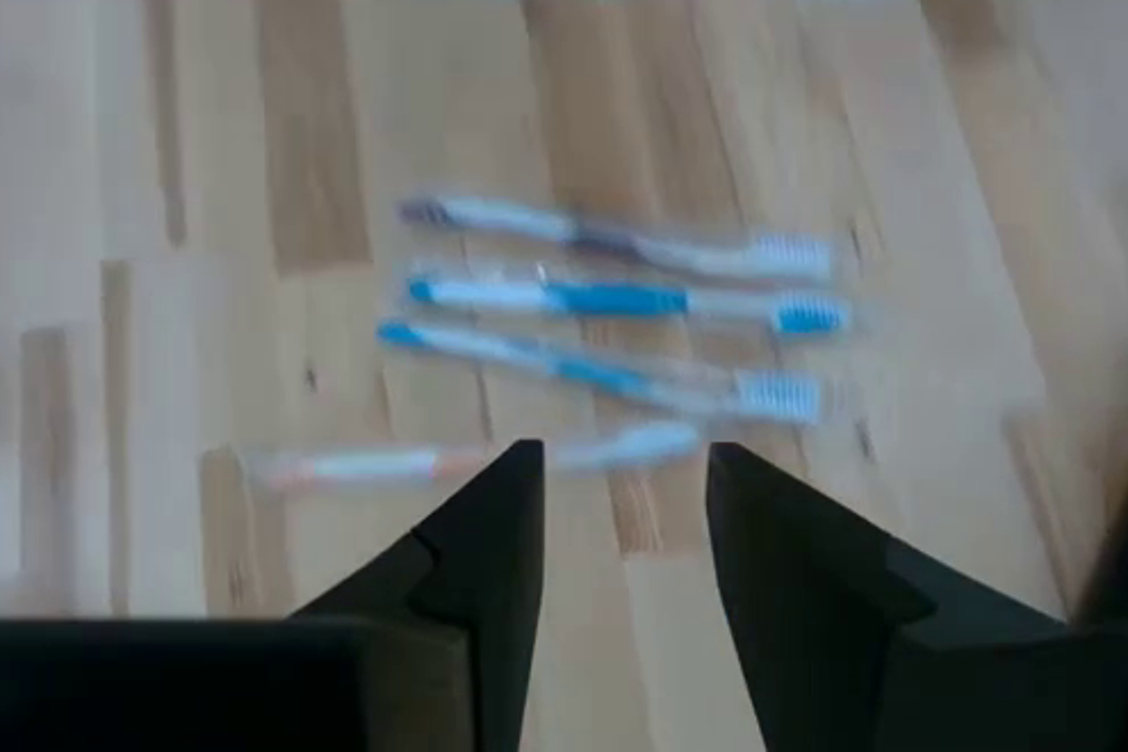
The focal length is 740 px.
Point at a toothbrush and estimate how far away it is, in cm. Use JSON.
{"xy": [775, 258], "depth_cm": 31.2}
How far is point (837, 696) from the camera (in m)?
0.066
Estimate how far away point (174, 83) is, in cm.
37.2
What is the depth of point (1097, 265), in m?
0.295
